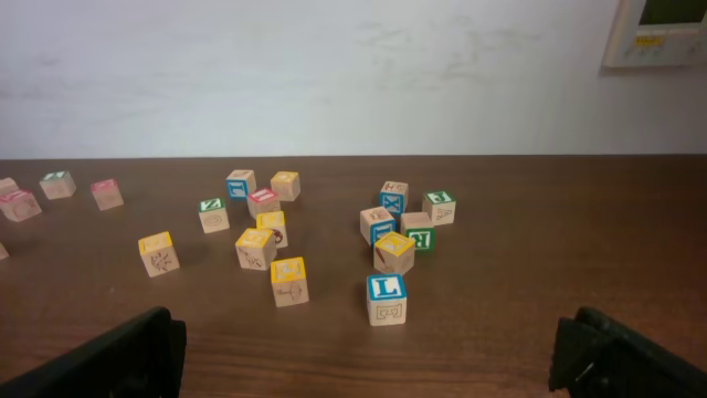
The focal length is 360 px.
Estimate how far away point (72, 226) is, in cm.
47.2
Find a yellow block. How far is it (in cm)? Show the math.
Position in the image: (285, 269)
Edges: (271, 272), (304, 267)
Span in pixels = sqrt((304 - 271)^2 + (272 - 267)^2) = 33 px
Real span: about 3.0 cm
Depth = focal length * real span / span in pixels = 360 * 3.0 / 33 = 32.7 cm
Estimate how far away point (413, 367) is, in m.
0.274
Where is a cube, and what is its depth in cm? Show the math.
Position in the image: (158, 253)
Edges: (152, 235), (164, 273)
Span in pixels = sqrt((164 - 152)^2 + (273 - 235)^2) = 40 px
Real span: about 4.3 cm
Depth = focal length * real span / span in pixels = 360 * 4.3 / 40 = 38.7 cm
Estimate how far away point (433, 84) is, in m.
0.567
